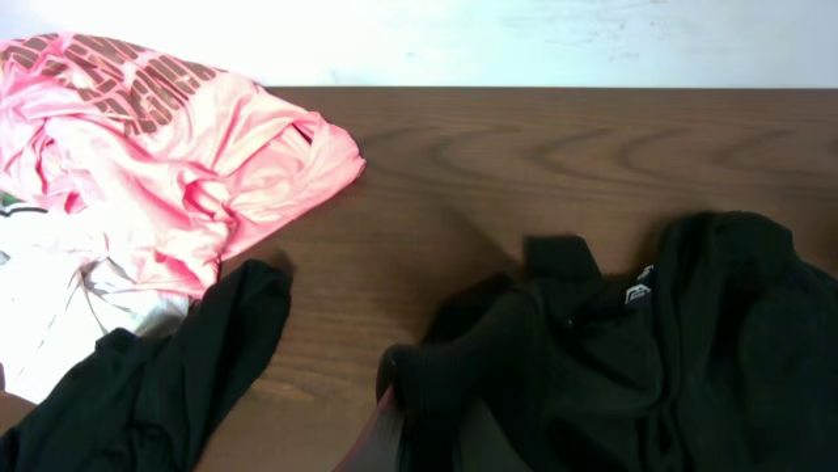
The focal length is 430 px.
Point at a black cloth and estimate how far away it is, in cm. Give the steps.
Position in the image: (128, 414)
Endpoints: (106, 335), (207, 438)
Apparent span = √((207 − 106)² + (438 − 335)²) = 144 px
Actual span ≈ 10.2 cm
Depth = focal length × actual span ÷ apparent span = 430 × 10.2 ÷ 144 = 30.5 cm
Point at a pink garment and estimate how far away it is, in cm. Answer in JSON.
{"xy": [155, 148], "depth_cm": 42.8}
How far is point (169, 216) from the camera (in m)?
0.381
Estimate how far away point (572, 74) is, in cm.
48.5
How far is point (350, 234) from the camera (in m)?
0.410
